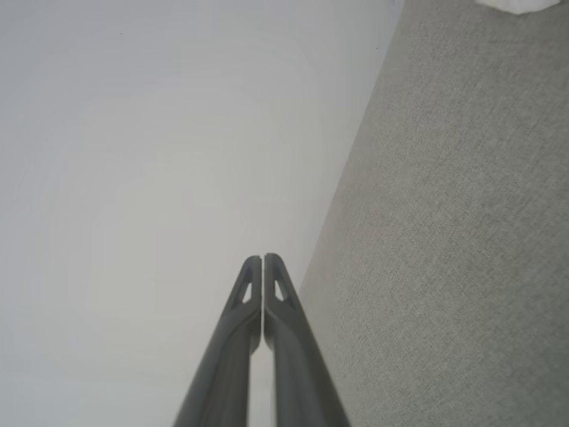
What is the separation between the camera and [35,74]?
39.5 cm

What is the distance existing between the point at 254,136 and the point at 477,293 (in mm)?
410

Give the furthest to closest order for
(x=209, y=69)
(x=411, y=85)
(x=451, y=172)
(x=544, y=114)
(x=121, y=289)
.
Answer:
1. (x=121, y=289)
2. (x=209, y=69)
3. (x=411, y=85)
4. (x=451, y=172)
5. (x=544, y=114)

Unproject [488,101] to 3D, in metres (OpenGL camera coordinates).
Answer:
(0.121, 0.067, -0.182)

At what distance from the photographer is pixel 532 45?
15.8 cm

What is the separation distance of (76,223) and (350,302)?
0.508 metres

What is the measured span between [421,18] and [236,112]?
11.52 inches

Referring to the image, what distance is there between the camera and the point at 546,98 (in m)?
0.147

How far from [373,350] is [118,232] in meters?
0.492

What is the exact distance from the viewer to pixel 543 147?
0.146 metres

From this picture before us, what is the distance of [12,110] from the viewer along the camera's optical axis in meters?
0.410

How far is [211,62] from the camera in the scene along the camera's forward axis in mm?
444

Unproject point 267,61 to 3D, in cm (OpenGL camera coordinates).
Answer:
(-2.7, 24.0, -46.0)

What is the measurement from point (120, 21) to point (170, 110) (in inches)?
5.41

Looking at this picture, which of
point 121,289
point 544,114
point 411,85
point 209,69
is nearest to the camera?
point 544,114

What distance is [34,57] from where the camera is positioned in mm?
385

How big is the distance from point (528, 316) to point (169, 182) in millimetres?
501

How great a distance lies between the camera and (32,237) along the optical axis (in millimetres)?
510

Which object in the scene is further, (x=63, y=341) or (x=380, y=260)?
(x=63, y=341)

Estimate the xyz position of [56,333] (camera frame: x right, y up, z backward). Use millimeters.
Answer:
(-515, -272, -610)

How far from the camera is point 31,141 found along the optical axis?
43.8cm

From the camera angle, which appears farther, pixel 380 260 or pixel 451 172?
pixel 380 260

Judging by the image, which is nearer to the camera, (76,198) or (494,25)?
(494,25)
